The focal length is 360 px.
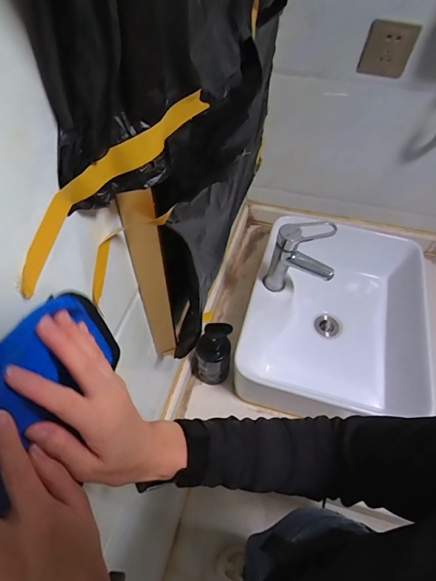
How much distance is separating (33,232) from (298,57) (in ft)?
3.26

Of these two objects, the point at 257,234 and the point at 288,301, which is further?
the point at 257,234

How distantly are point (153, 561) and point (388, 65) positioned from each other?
1.37 m

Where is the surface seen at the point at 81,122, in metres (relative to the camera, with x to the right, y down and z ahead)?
(-0.084, -0.104, 0.222)

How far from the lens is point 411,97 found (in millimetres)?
704

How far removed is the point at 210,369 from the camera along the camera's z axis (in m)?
0.71

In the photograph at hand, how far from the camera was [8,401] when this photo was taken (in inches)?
9.00

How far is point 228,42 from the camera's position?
0.32 metres

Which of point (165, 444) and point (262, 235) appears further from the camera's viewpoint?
point (262, 235)

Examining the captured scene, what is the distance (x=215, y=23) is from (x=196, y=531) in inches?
48.52

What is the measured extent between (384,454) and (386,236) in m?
0.60

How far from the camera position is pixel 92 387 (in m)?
0.27

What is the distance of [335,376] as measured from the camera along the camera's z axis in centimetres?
74.9

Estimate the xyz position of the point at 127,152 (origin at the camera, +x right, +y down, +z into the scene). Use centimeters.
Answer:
(-6.4, -9.8, 25.6)

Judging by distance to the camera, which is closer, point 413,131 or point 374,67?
point 374,67

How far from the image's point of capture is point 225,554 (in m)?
1.06

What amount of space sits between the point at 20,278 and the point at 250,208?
0.83 metres

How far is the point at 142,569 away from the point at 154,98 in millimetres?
1227

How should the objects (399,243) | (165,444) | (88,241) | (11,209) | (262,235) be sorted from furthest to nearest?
(262,235), (399,243), (165,444), (88,241), (11,209)

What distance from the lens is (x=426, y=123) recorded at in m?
0.79

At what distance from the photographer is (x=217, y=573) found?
1039mm

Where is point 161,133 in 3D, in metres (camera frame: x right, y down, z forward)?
(-0.042, -0.116, 0.267)

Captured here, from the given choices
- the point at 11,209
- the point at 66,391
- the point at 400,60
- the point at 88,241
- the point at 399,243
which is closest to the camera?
the point at 11,209
